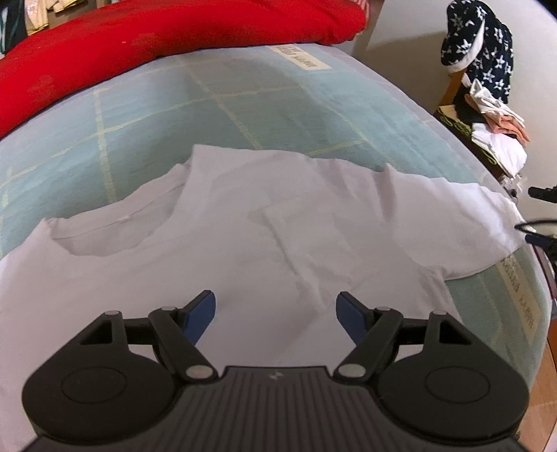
Input: What's nearer the camera in this picture, the spot at x=87, y=153 or the spot at x=172, y=117?
Output: The spot at x=87, y=153 and the spot at x=172, y=117 differ in depth, and the closer of them is the spot at x=87, y=153.
Input: What's the depth of the spot at x=450, y=115 in this frame in centimeters?
Output: The depth of the spot at x=450, y=115 is 69.4 cm.
Input: The spot at x=339, y=46 further away than the spot at x=104, y=226?
Output: Yep.
Input: the depth at the spot at x=378, y=279 in centimeters?
Output: In camera coordinates, the spot at x=378, y=279 has a depth of 19.5 cm.
Input: At what distance from the camera does the spot at x=298, y=293 appear in centimeters?
Output: From the lens, the spot at x=298, y=293 is about 17.7 cm away.
Input: how far the spot at x=339, y=46 from the spot at x=378, y=279
Report lengths in centimeters.
Output: Taking depth into account, the spot at x=339, y=46 and the spot at x=378, y=279 are 191.6 cm apart.
Input: Distance of the spot at x=450, y=115 relative to the spot at x=87, y=153 in centimeters?
Output: In the real scene, the spot at x=87, y=153 and the spot at x=450, y=115 are separated by 100.3 cm, point to point.
